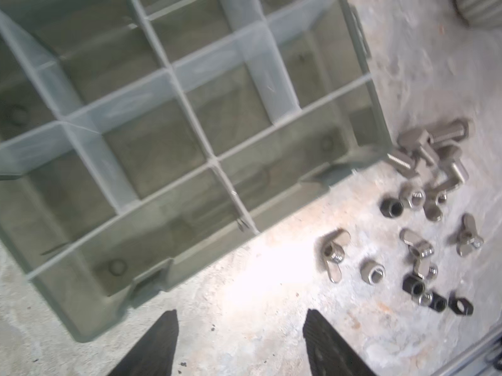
(1) If the image is split into two equal columns numbered 0 and 1 from the right, which holds the grey-green organizer case at <146, 136>, column 0 or column 1?
Solution: column 1
(2) Should an alarm that triggers when the striped grey-white mug at <488, 13> is right of the gripper in the camera view stay silent?
Solution: no
(3) After the wrist spins the camera 360 degrees about its viewing axis, where does the striped grey-white mug at <488, 13> appear, right or left?
Solution: right
